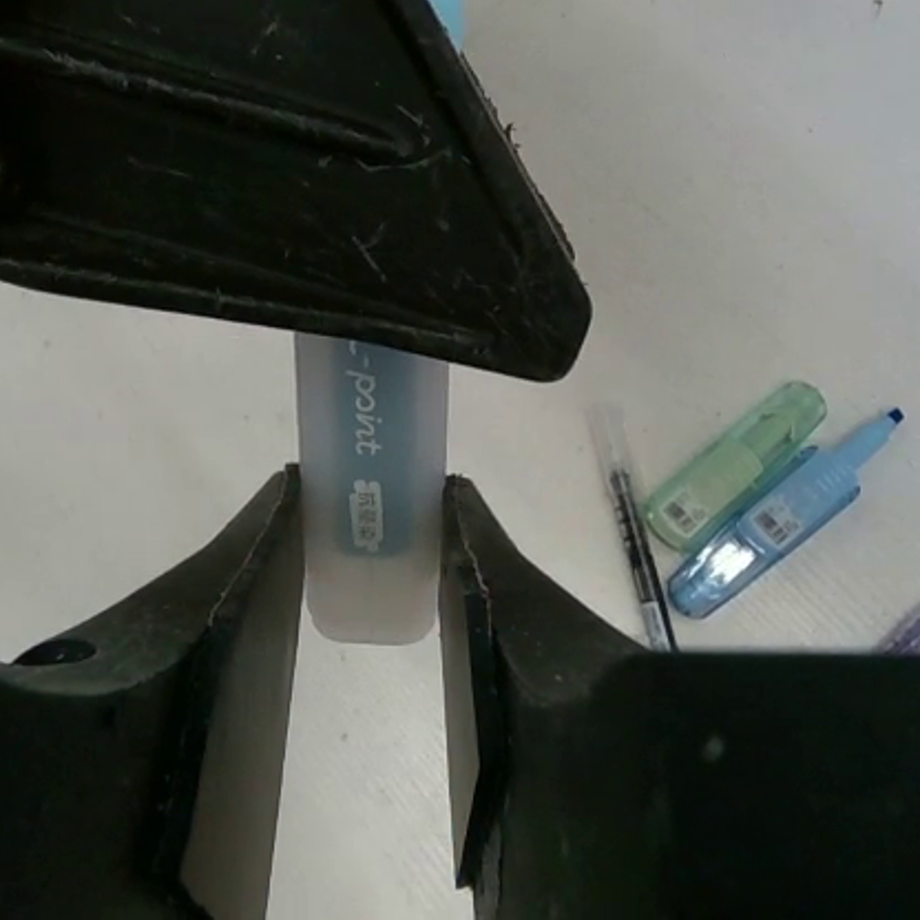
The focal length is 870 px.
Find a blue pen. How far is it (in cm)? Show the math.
Location: (817, 487)
Opposite edges: (683, 613), (896, 410)
Apparent size = sqrt((896 - 683)^2 + (613 - 410)^2) = 294 px
Real size ≈ 11.6 cm
Depth = focal length * real size / apparent size = 870 * 11.6 / 294 = 34.3 cm
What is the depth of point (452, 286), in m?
0.109
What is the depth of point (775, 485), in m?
0.342
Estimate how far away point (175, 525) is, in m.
0.412
